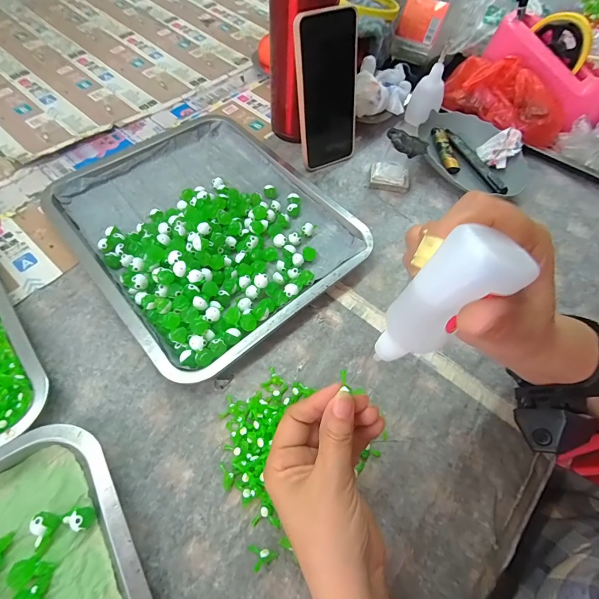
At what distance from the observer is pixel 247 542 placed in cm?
25.4

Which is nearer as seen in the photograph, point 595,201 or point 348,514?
point 348,514

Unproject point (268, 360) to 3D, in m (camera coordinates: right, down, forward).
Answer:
(-0.030, 0.059, 0.327)

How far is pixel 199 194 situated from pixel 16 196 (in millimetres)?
222

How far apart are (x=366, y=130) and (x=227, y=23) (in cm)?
38.7

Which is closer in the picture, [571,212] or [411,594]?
[411,594]

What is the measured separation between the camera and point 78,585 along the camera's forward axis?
0.232 m

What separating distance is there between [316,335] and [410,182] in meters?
0.259

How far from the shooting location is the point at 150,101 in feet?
1.702

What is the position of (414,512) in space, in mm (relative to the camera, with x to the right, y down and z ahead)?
(90, 167, 269)

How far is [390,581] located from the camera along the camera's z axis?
24.3 centimetres

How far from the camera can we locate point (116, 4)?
65.2cm

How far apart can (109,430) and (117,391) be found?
31 mm

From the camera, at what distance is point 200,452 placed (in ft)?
0.931

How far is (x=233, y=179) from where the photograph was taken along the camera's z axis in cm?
44.4

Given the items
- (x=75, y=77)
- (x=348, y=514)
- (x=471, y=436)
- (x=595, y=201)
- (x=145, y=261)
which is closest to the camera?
(x=348, y=514)

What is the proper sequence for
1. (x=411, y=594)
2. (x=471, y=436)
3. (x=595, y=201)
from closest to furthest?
(x=411, y=594) < (x=471, y=436) < (x=595, y=201)

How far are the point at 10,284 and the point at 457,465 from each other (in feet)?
1.506

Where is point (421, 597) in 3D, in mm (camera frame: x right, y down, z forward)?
(86, 211, 243)

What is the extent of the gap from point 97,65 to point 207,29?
214mm

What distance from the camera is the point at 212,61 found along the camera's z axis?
579 mm

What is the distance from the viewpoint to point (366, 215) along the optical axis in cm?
42.6

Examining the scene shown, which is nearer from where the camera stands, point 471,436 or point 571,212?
point 471,436
